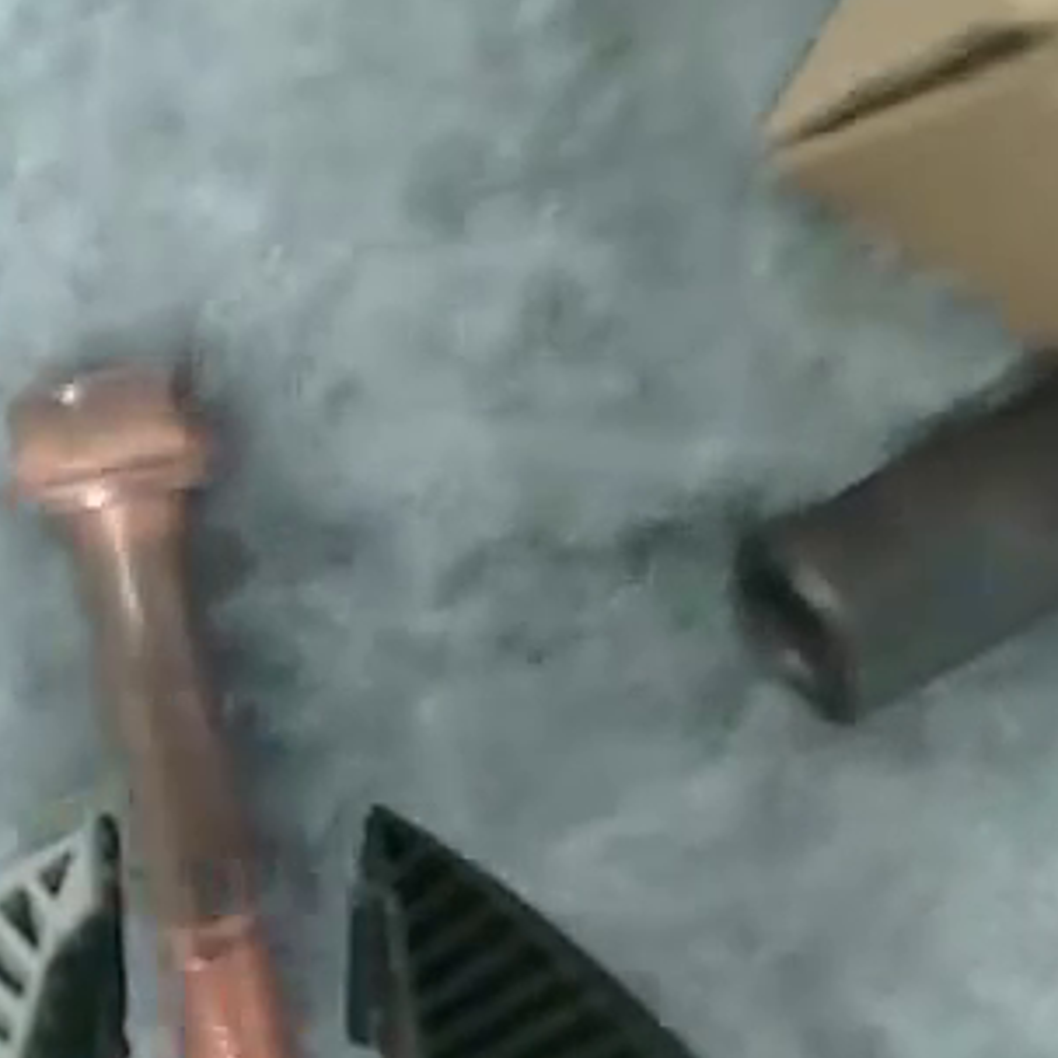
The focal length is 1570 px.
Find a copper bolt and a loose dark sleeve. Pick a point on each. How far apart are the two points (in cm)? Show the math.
Copper bolt: pixel (169, 769), depth: about 12.2 cm
Loose dark sleeve: pixel (961, 535), depth: about 12.0 cm
Difference in the image plane: about 6.3 cm
Depth difference = 12.2 - 12.0 = 0.2 cm
Distance = sqrt(difference in the image plane^2 + depth difference^2) = sqrt(6.3^2 + 0.2^2) = 6.3 cm
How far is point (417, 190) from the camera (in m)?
0.125
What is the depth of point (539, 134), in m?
0.125
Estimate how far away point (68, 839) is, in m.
0.122
